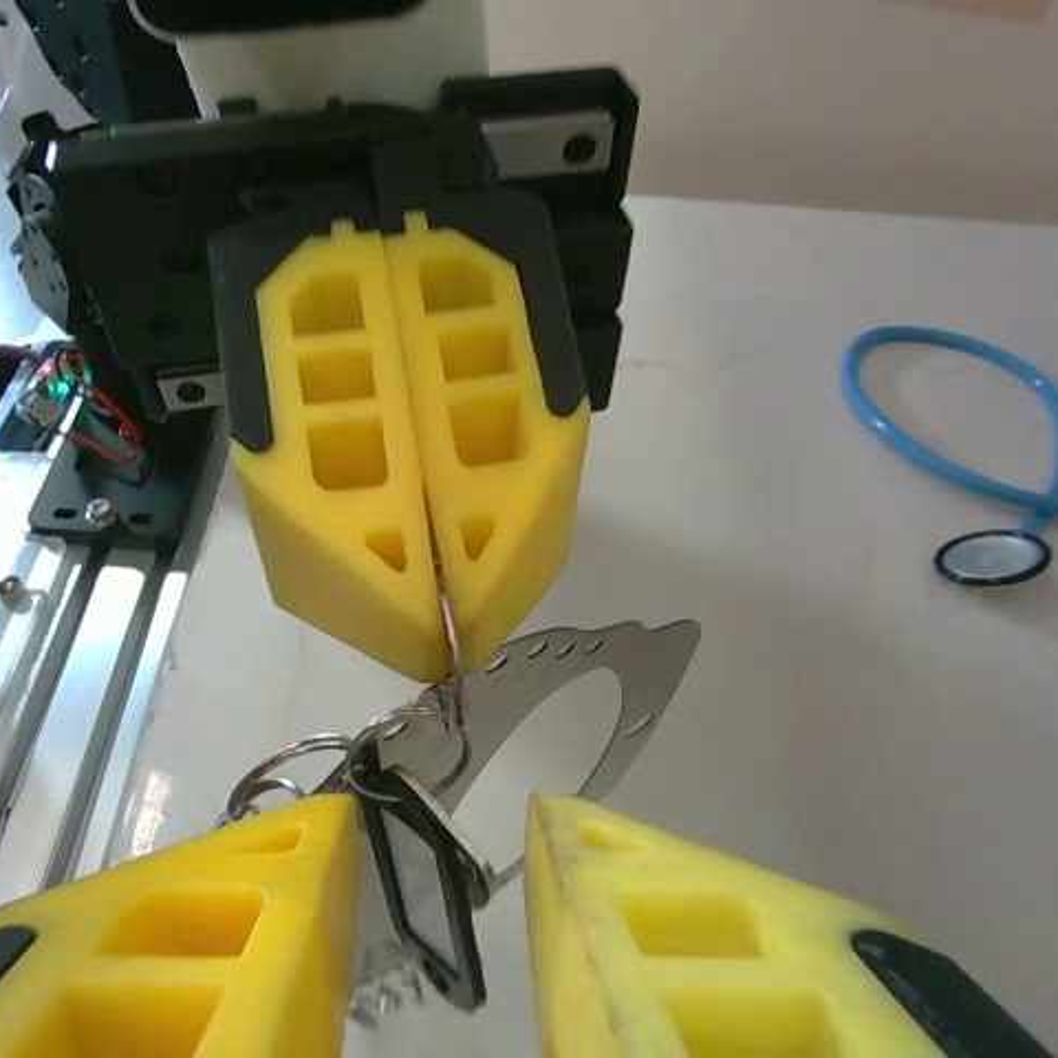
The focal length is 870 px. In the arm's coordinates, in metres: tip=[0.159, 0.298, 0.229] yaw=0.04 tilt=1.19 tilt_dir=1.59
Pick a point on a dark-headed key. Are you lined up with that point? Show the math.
Dark-headed key: at (419, 893)
Spot straight below the gripper: (425, 947)
Offset right in the picture ≈ -0.002 m
Offset up in the picture ≈ 0.007 m
Picture right, in the arm's axes = (cos(yaw), sin(yaw)) = (cos(0.04), sin(0.04)) = (0.999, 0.040)
Picture up, in the arm's axes = (-sin(yaw), cos(yaw)) = (-0.040, 0.999)
Move = offset right · picture right + offset up · picture up = -0.002 · (0.999, 0.040) + 0.007 · (-0.040, 0.999) = (-0.002, 0.007) m
Target = tip + move = (0.159, 0.298) + (-0.002, 0.007) = (0.157, 0.305) m
Length of the move = √((-0.002)² + 0.007²) = 0.007 m
Lined up (within 0.02 m)? 0.007 < 0.02, so yes
